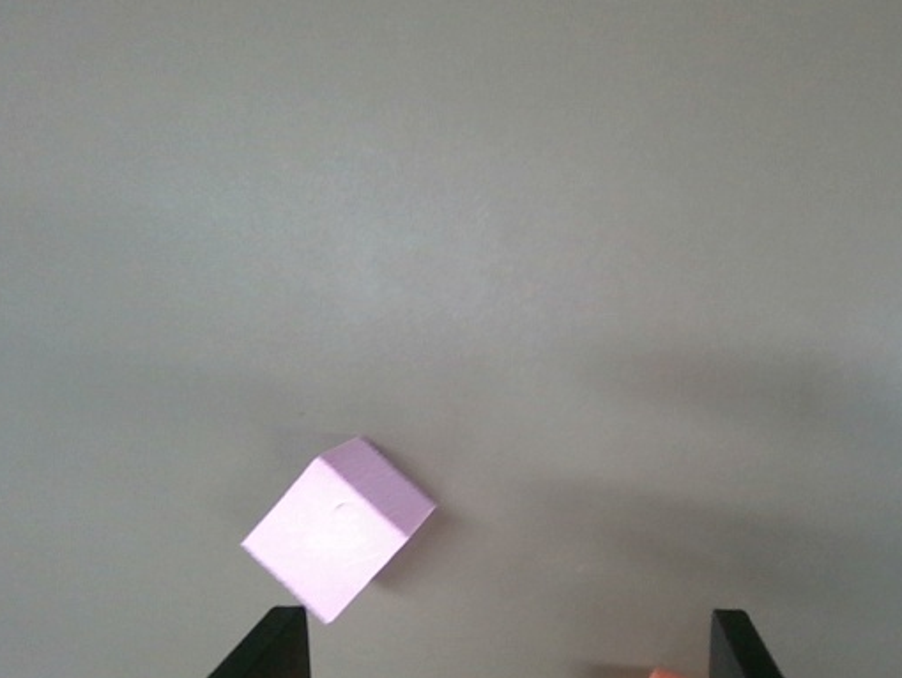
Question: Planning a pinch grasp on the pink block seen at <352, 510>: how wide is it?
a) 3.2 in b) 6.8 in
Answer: a) 3.2 in

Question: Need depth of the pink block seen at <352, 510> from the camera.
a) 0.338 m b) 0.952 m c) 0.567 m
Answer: a) 0.338 m

